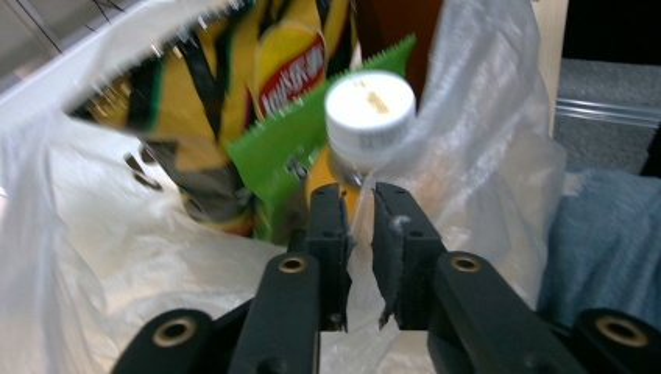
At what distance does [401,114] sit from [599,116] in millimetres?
1179

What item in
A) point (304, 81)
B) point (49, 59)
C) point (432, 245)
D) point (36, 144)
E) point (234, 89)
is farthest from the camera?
point (49, 59)

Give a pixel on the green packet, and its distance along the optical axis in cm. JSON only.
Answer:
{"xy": [298, 144], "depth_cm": 15.4}

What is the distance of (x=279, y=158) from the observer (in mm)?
152

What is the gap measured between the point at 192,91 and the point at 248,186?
0.044 meters

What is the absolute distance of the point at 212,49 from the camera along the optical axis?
0.441ft

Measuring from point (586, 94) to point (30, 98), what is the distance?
51.41 inches

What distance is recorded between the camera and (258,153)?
0.143m

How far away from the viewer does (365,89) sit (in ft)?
0.343

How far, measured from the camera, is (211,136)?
14.7 cm

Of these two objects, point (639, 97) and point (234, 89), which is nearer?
point (234, 89)

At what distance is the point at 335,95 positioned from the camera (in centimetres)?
11.5

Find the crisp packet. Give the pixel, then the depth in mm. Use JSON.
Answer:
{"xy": [226, 86], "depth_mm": 144}

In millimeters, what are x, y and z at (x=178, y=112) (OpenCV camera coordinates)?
(-60, -30, 133)

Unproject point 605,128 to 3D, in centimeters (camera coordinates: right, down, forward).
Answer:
(78.1, -16.8, 95.3)

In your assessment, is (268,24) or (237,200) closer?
(268,24)

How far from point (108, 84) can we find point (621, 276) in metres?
0.347

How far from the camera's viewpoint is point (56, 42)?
137.3 cm

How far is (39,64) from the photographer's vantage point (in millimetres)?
1352
